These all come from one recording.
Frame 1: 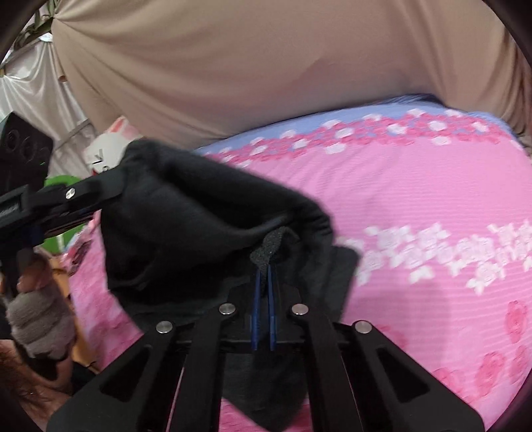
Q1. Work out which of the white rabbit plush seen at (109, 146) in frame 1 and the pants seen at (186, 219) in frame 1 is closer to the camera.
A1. the pants

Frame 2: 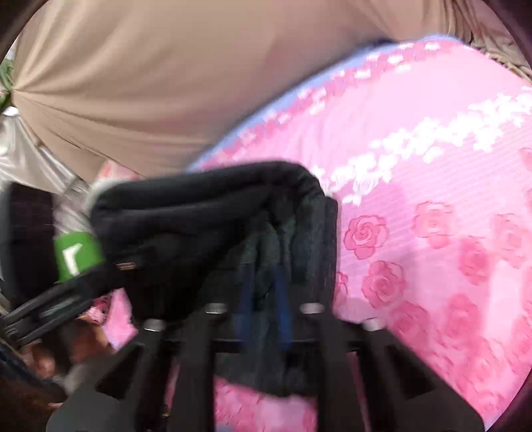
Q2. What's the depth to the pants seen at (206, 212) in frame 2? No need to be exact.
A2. 5 inches

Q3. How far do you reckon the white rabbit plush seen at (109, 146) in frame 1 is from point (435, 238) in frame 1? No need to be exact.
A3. 41 inches

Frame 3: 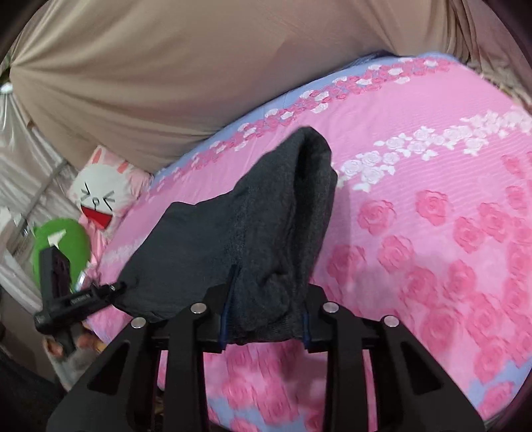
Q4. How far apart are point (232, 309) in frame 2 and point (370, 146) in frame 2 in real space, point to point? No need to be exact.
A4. 7 inches

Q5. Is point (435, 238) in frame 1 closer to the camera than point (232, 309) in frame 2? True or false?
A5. false

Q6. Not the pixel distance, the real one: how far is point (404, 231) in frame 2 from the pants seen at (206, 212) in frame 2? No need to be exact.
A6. 5 inches

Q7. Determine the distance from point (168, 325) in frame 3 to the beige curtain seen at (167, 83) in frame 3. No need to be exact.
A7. 22 inches

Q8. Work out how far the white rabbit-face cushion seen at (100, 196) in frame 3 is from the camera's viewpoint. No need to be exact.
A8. 26 inches

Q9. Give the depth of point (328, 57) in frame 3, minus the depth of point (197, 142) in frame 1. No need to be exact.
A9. -12 inches

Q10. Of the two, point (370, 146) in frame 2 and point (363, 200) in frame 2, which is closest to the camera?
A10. point (363, 200) in frame 2

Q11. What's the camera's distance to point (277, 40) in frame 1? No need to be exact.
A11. 11 inches

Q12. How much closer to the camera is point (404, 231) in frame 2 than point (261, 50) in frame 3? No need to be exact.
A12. 10 inches

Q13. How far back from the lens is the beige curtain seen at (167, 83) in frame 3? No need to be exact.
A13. 16 inches

